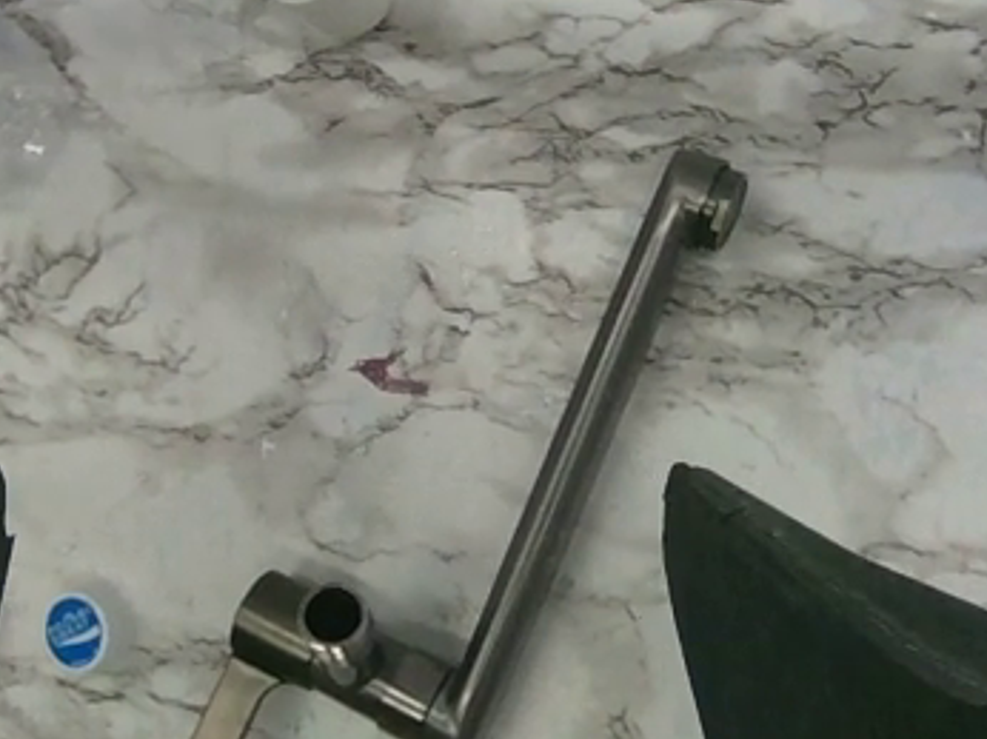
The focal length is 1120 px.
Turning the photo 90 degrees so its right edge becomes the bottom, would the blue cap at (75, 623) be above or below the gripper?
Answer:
above
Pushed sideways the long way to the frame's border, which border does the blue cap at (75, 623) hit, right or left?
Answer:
right
